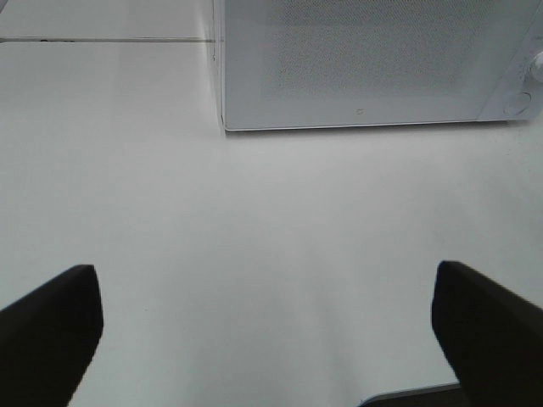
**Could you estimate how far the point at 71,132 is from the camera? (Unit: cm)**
Approximately 52.8 centimetres.

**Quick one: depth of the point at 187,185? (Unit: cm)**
Approximately 47.7 centimetres.

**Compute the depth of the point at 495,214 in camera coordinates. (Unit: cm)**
Approximately 46.8 centimetres.

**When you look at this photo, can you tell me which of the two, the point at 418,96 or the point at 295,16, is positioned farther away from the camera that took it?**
The point at 418,96.

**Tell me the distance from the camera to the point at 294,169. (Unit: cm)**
Approximately 50.2 centimetres.

